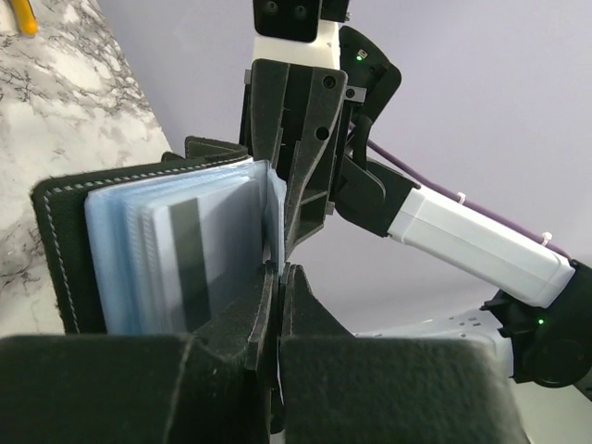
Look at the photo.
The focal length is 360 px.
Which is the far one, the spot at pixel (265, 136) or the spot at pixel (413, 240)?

The spot at pixel (413, 240).

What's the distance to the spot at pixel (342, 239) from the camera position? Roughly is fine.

~67 centimeters.

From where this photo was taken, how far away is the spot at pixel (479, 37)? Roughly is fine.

~53 centimeters.

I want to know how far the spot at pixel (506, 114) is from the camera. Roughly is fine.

~57 centimeters.

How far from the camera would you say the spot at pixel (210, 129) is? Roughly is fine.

~60 centimeters.

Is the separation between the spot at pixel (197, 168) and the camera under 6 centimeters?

No.

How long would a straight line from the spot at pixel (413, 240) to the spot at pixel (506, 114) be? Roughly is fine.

~37 centimeters.

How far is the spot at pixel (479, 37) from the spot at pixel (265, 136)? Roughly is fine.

~49 centimeters.

